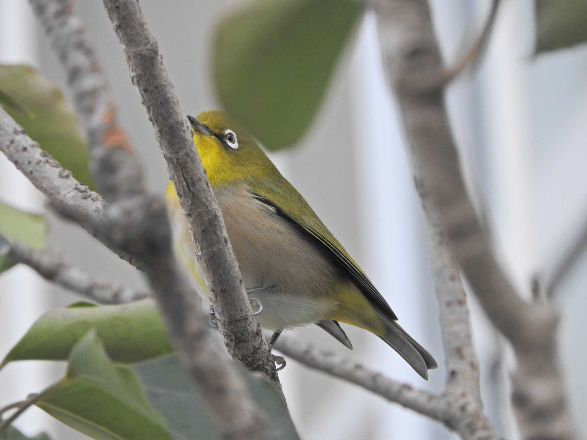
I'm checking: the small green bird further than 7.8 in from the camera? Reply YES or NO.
YES
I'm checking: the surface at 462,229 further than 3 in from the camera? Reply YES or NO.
YES
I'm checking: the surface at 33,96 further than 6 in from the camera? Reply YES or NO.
YES
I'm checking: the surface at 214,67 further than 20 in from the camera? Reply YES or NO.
NO
